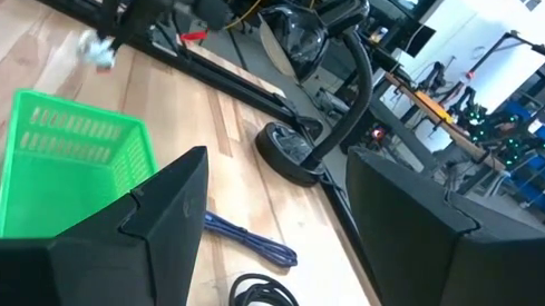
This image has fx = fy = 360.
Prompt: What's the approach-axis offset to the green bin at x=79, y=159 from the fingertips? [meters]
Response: 0.201

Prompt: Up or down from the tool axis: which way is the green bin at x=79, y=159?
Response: down

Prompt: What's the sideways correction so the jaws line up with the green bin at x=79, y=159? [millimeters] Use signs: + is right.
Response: -170

